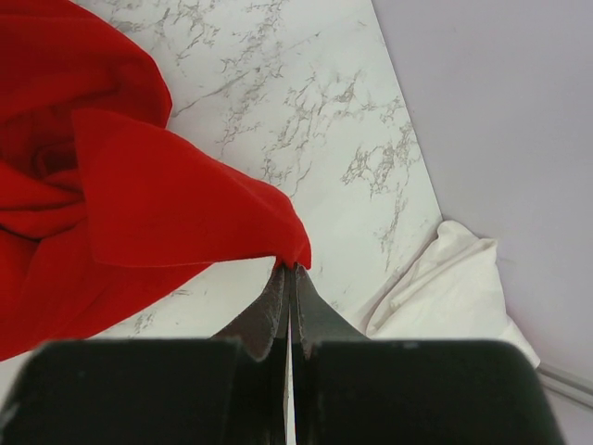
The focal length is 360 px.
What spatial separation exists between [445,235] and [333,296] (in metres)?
0.193

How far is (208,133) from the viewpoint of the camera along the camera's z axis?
32.6 cm

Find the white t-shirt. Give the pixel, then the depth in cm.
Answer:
(454,287), 46.9 cm

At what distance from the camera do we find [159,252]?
16.1cm

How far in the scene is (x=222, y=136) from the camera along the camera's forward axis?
1.096ft

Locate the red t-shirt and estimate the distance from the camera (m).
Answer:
[167,204], 0.169 m

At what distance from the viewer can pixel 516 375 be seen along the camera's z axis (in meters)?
0.032

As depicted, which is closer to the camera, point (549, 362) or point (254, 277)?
point (254, 277)

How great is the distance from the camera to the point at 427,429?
29mm

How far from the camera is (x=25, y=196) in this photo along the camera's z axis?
0.702 feet

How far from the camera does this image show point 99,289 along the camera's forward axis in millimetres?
248

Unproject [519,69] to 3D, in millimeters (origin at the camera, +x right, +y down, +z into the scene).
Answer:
(216, -147, 344)

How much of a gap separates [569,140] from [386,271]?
244 mm

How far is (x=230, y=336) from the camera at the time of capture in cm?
7.7

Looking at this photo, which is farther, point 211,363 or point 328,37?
point 328,37

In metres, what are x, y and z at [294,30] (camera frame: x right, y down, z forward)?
(0.000, -0.193, 0.360)

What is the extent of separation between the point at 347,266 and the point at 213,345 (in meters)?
0.416

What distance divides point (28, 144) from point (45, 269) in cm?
8.6

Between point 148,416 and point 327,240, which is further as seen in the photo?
point 327,240
